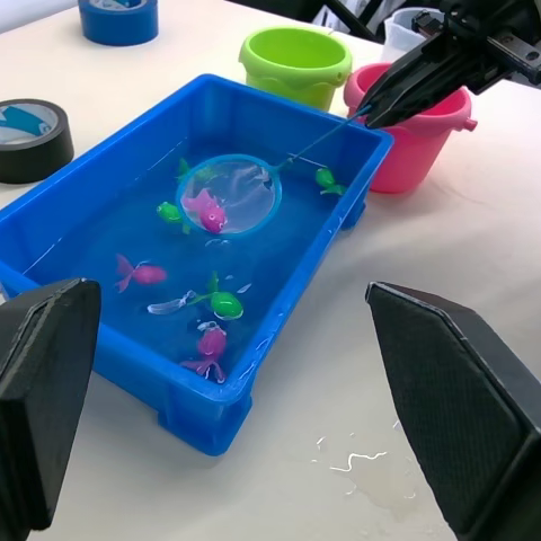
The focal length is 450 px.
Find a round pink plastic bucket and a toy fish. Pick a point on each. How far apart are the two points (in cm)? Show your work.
Round pink plastic bucket: pixel (422, 145), depth: about 40.0 cm
Toy fish: pixel (149, 275), depth: about 32.4 cm
Difference in the image plane: about 26.2 cm
Depth difference = 40.0 - 32.4 = 7.6 cm
Straight-line distance = sqrt(difference in the image plane^2 + depth difference^2) = sqrt(26.2^2 + 7.6^2) = 27.3 cm
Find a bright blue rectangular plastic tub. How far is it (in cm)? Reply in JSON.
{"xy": [216, 112], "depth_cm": 44.3}
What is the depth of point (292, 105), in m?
0.404
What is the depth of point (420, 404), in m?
0.077
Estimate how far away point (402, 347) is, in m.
0.084
